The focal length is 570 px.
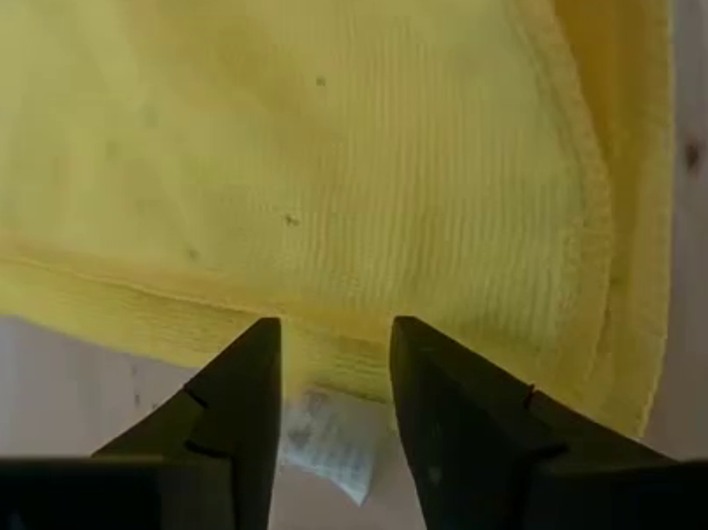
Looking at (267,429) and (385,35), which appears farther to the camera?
(385,35)

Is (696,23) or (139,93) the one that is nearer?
(696,23)

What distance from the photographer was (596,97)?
111 mm

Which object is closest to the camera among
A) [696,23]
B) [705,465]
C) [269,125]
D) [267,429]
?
[705,465]

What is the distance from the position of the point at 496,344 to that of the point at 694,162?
4.7 centimetres

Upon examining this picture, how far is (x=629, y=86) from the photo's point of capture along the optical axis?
109 millimetres

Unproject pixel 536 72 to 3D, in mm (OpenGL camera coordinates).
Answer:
(34, 37, -113)

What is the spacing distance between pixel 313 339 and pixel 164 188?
2.15 inches

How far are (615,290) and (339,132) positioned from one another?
0.062 meters

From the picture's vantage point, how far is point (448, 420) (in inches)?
2.86

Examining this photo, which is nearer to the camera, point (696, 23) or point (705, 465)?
point (705, 465)

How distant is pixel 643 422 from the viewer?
111mm

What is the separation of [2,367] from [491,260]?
146 mm

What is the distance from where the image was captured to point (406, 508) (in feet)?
0.412

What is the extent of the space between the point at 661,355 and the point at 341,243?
0.207ft

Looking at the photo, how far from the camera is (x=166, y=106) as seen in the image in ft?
0.456

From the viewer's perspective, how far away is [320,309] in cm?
12.8

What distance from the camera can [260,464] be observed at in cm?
7.8

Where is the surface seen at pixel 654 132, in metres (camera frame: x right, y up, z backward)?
(0.053, 0.024, -0.108)

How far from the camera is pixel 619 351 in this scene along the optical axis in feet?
0.364

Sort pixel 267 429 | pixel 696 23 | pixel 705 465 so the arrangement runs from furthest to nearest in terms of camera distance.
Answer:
pixel 696 23
pixel 267 429
pixel 705 465

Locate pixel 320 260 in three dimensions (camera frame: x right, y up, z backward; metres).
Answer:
(-0.008, 0.001, -0.127)

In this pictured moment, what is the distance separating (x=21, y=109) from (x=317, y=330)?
0.112 m
